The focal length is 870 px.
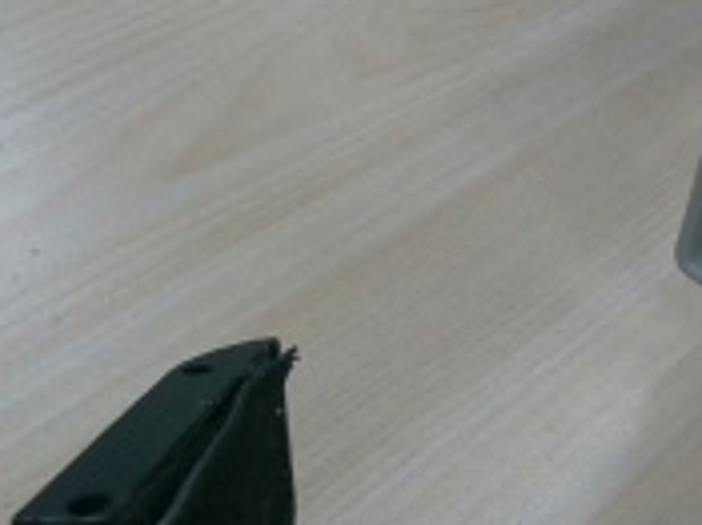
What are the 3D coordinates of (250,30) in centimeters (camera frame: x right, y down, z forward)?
(-2.6, -6.6, 26.4)

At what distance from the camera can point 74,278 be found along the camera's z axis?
0.21m

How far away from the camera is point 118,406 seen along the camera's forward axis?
18.1 cm

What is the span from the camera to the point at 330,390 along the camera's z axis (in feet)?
0.58

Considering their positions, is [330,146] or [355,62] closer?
[330,146]

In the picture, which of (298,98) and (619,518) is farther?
(298,98)

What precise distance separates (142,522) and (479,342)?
0.389ft

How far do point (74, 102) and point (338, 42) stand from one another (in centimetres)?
7.1

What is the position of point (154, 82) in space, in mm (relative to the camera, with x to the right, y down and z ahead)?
(-50, -47, 252)

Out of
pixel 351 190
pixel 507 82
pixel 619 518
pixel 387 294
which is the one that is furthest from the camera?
pixel 507 82

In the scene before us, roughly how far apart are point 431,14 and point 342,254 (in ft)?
0.32

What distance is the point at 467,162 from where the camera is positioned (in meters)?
0.22

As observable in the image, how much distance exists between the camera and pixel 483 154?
0.717ft

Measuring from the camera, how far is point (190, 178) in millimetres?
224

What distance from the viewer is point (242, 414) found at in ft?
0.29

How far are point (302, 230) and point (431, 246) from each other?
30 millimetres

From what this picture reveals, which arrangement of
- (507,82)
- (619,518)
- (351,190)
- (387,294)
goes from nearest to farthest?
(619,518)
(387,294)
(351,190)
(507,82)

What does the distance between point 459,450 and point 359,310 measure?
0.04 m

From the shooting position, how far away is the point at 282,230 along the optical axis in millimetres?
209

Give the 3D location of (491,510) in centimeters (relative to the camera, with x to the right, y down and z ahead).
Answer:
(2.5, 4.5, 15.5)

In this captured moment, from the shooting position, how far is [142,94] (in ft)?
0.82

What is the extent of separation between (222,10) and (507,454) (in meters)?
0.17
